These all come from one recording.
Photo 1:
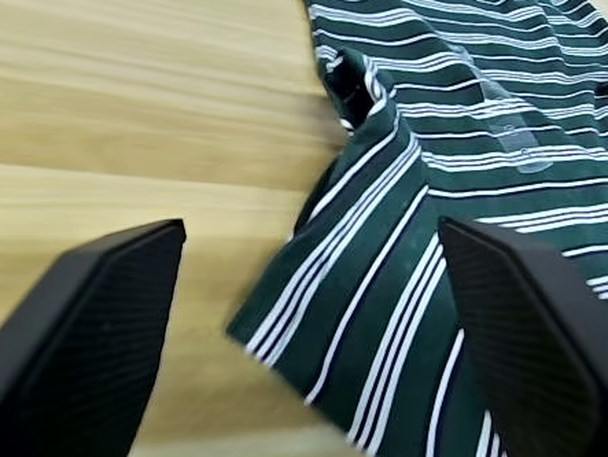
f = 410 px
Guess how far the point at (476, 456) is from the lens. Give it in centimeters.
14.3
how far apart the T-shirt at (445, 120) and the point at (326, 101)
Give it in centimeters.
6.2
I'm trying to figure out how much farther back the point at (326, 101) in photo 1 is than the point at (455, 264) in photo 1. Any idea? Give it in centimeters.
11.9
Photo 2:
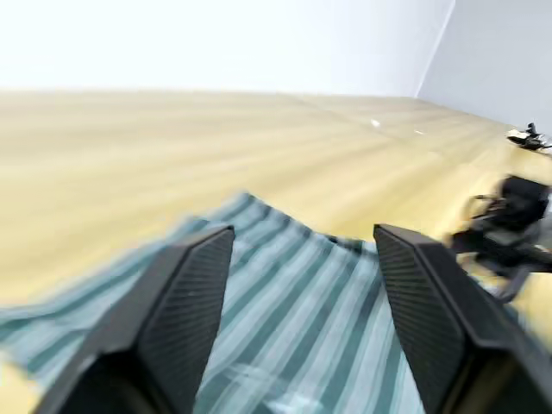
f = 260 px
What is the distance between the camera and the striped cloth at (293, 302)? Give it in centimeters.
23.3
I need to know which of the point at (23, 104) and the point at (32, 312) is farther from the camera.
point at (23, 104)
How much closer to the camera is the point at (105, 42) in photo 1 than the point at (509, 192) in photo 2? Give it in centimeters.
9.1
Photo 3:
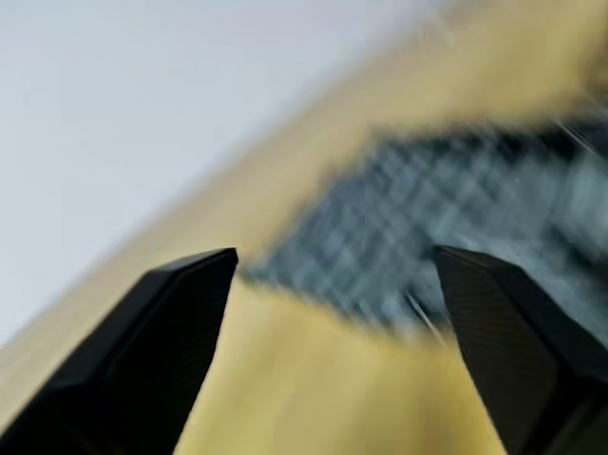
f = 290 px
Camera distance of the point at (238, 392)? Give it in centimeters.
23.5
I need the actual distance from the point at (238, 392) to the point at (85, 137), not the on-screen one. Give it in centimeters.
63.9
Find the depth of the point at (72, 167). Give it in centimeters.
58.2
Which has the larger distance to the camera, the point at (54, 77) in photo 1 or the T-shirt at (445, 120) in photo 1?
T-shirt at (445, 120) in photo 1
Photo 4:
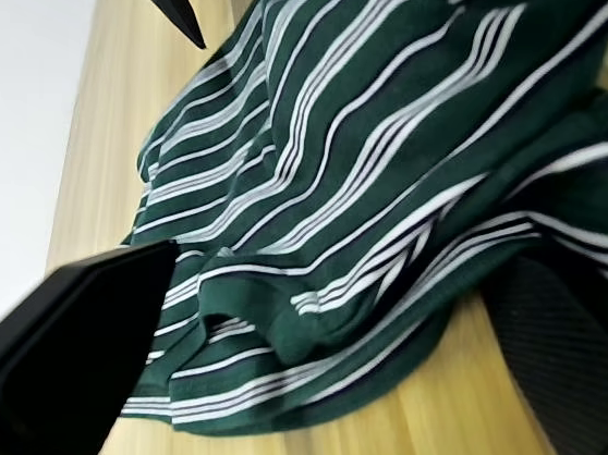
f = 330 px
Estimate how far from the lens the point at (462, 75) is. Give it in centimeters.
10.0
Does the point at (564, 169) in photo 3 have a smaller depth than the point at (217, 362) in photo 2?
No.
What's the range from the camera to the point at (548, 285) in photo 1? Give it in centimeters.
6.5
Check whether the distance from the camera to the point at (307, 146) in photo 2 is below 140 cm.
Yes.
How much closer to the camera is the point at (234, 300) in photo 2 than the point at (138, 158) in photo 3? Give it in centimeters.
44.0
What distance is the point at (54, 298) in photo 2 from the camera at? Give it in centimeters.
20.2
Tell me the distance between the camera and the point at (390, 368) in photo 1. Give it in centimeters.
14.8
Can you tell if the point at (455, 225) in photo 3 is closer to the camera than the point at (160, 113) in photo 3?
Yes.
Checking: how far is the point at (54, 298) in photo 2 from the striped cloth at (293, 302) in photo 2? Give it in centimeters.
19.0
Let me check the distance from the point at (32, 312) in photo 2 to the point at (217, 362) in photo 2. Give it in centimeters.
14.4
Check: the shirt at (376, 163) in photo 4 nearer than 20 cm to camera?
Yes.
